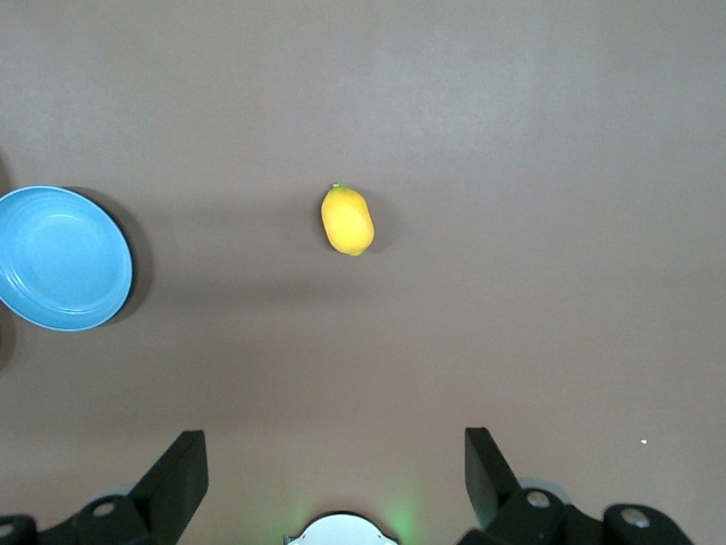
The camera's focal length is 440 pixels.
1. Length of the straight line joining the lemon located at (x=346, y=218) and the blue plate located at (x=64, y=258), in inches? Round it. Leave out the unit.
15
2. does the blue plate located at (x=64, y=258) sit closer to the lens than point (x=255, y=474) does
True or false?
True
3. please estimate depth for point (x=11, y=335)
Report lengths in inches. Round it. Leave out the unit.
25
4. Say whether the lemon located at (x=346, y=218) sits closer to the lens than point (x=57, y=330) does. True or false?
True
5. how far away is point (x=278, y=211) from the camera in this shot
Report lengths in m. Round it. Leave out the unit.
0.58
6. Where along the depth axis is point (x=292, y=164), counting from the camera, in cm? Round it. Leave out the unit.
57
